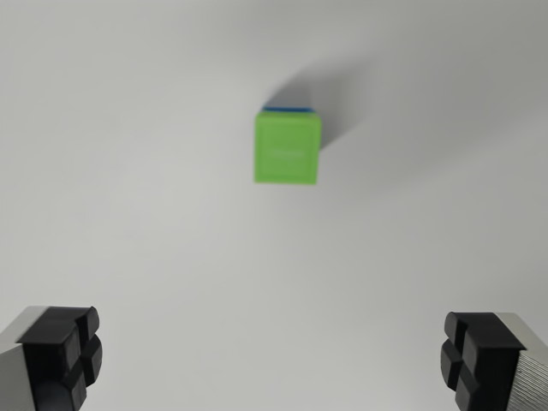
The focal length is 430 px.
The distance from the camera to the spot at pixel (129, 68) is 17.1in.
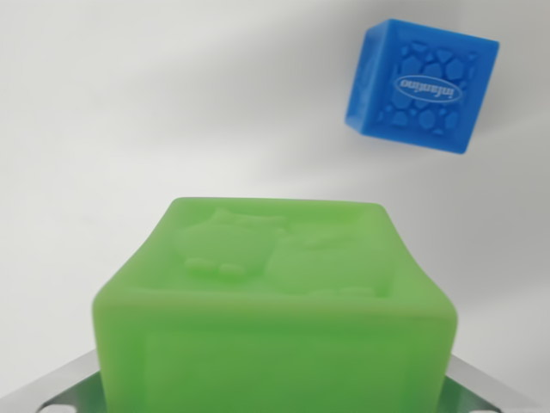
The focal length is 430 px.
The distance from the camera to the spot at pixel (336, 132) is 10.2in.
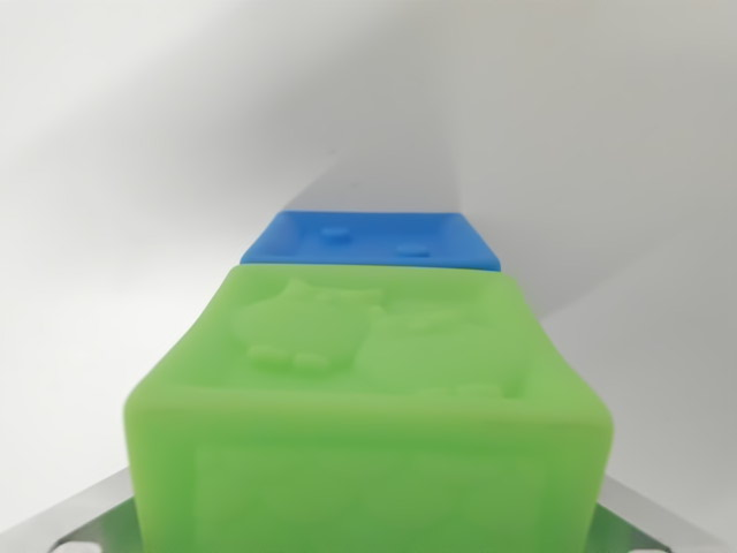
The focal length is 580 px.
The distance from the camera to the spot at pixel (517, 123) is 6.2in.
